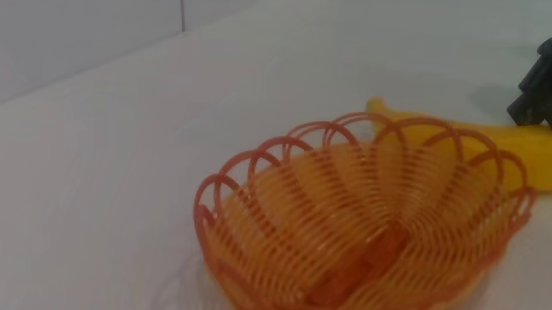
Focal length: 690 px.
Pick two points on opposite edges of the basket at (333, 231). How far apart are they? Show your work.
True size ≈ 13.4 cm
Opposite edges: (194, 222), (526, 222)
Apparent size = 526 - 194 = 332 px
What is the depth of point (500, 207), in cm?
32.5
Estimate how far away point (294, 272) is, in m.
0.317
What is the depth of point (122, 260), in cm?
35.5
